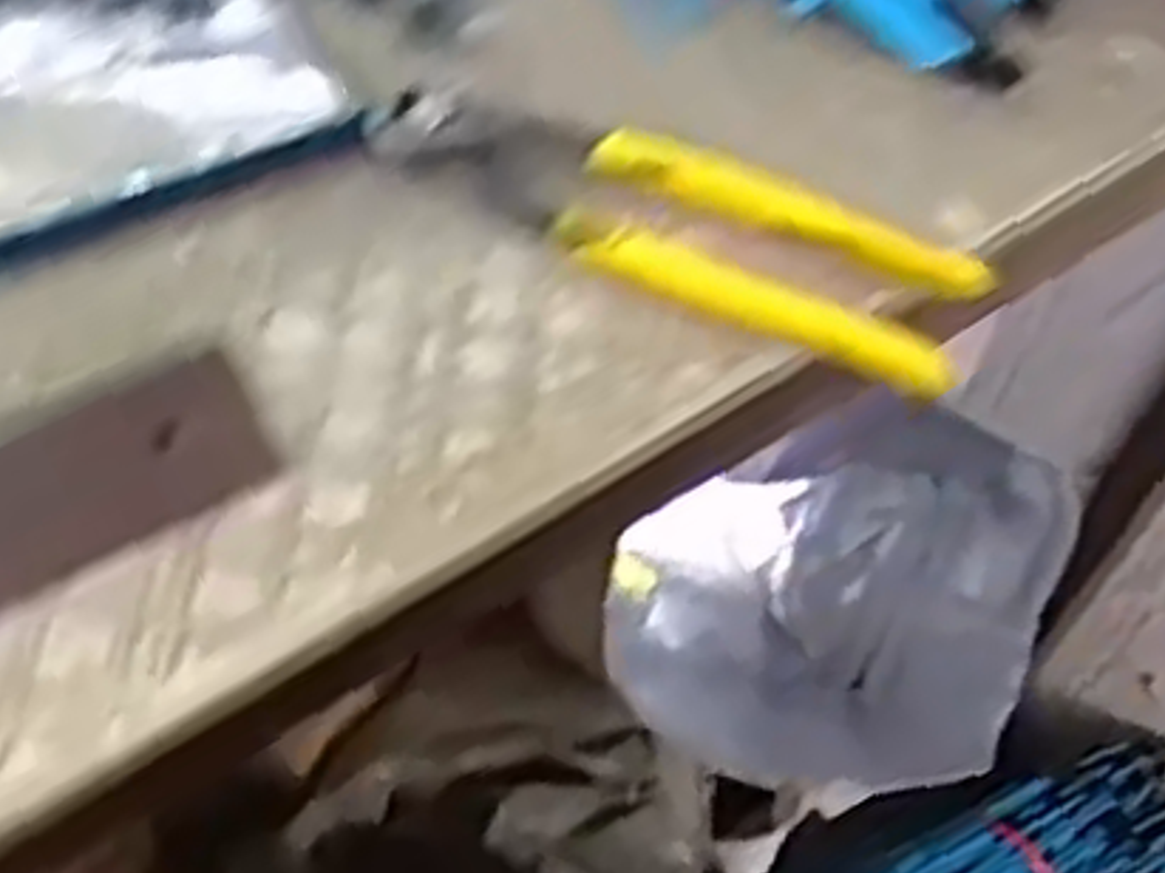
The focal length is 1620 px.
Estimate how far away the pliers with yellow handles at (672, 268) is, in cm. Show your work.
Edges: (363, 120), (954, 365)
True size ≈ 17.3 cm
Size in the image = √((954 - 363)² + (365 - 120)²) = 640 px
Depth = focal length · true size / size in the image = 1620 · 17.3 / 640 = 43.8 cm
